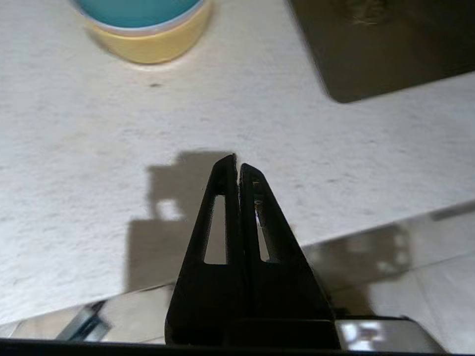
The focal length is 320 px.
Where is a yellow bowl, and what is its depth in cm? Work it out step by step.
Pixel: (153, 48)
Edges: (100, 42), (204, 28)
Span in pixels = √((204 − 100)² + (42 − 28)²) = 105 px
Physical span ≈ 9.1 cm
Distance = focal length × physical span / span in pixels = 320 × 9.1 / 105 = 27.7 cm
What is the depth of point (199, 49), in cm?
28.7
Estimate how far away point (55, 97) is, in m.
0.281
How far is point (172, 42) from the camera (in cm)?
25.8
